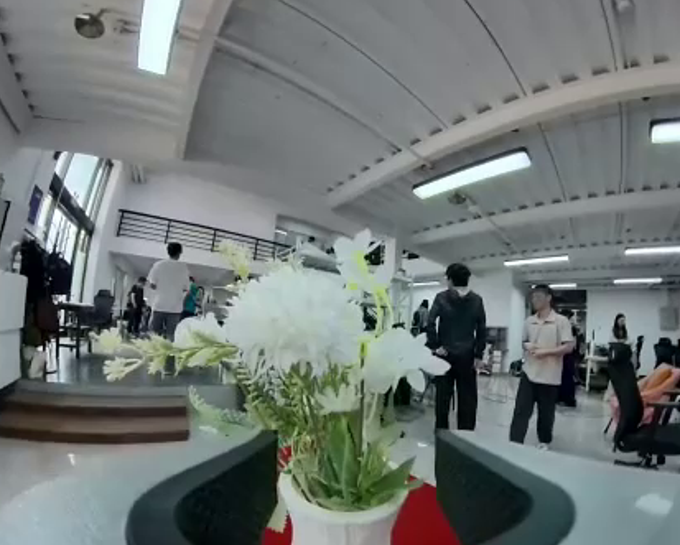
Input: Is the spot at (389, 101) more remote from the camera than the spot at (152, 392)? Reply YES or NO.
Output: NO
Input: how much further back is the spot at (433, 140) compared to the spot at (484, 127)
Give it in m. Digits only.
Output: 0.40
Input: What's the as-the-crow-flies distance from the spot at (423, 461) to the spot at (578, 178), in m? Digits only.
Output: 3.42
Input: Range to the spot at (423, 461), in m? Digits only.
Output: 1.58
